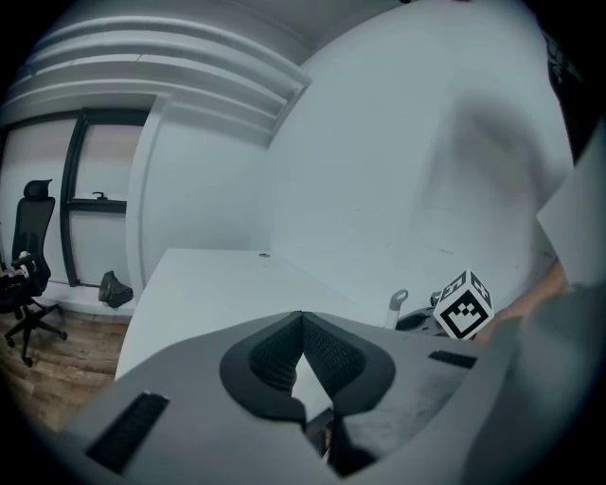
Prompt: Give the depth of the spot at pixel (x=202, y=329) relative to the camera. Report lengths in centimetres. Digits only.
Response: 23.2

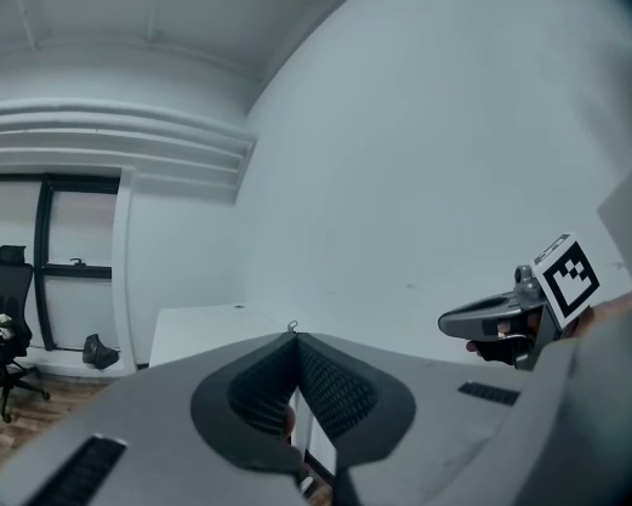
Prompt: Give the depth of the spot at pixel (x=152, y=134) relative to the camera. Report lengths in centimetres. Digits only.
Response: 91.2

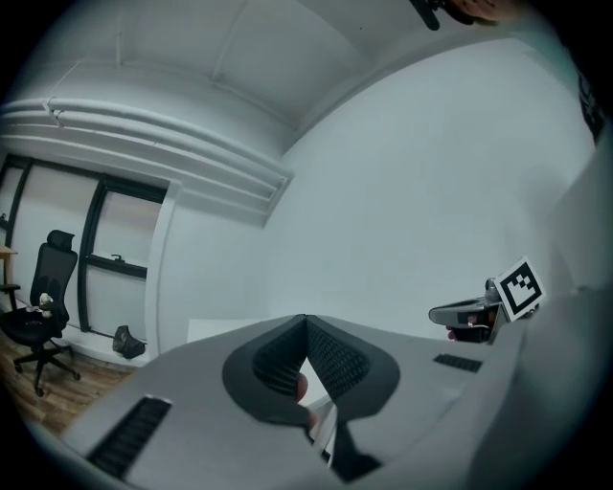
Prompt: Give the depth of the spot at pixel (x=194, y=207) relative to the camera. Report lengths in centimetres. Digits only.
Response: 118.0

